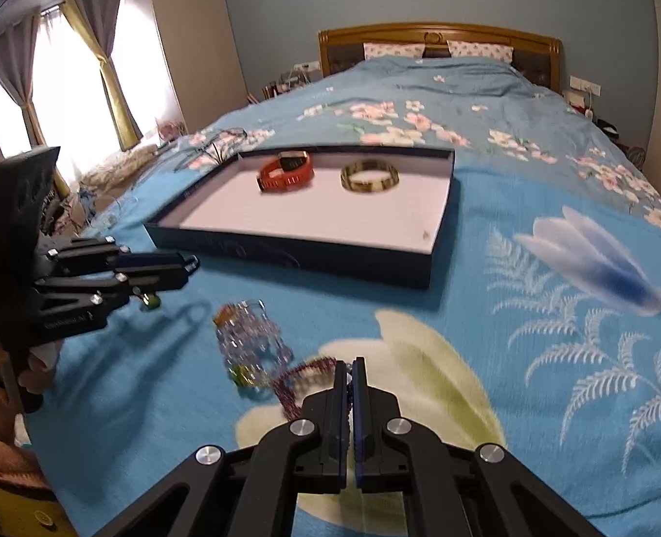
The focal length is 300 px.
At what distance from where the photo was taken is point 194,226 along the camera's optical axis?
0.316m

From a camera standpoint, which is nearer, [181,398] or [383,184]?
[181,398]

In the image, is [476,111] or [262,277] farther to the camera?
[476,111]

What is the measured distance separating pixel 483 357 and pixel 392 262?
0.262 feet

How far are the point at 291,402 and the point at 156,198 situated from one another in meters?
0.432

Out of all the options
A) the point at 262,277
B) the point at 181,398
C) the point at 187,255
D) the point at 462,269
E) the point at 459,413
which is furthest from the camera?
the point at 187,255

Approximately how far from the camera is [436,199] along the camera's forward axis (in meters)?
0.270

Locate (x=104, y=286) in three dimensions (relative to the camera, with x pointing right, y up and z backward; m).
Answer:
(-0.136, -0.007, -0.142)

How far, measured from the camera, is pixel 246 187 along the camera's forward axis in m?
0.364

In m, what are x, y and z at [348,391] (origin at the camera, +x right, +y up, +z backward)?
(0.006, -0.044, -0.100)

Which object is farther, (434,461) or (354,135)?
(354,135)

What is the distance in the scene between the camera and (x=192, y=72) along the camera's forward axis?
6.524 ft

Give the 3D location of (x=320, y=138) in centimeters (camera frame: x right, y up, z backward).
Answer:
(-2.3, 27.5, -59.3)

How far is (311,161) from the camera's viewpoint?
34.1cm

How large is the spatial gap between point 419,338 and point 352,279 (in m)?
0.066

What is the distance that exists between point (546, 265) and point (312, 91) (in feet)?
5.007

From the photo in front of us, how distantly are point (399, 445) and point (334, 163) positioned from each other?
1.098ft

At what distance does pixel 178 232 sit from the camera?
0.261 meters

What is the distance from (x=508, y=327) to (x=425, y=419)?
0.256ft

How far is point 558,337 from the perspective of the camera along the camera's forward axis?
140 mm

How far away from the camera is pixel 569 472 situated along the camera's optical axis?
8.1 centimetres

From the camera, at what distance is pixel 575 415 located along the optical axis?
102 millimetres

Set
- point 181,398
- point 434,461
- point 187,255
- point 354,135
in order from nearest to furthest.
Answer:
1. point 434,461
2. point 181,398
3. point 187,255
4. point 354,135
